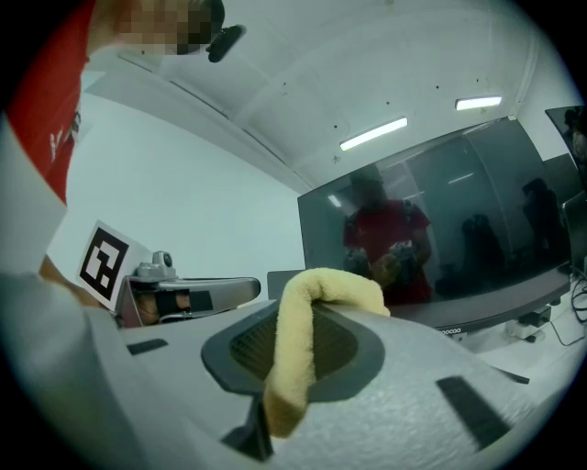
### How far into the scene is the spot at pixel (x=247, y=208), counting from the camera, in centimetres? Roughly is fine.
166 centimetres

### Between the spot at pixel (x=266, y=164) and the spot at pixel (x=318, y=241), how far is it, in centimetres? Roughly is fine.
275 centimetres

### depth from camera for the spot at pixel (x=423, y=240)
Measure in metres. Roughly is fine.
0.21 metres

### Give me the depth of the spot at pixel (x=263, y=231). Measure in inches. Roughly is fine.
70 inches

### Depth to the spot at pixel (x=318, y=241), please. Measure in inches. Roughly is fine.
14 inches

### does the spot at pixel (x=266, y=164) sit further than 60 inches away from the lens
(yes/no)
yes

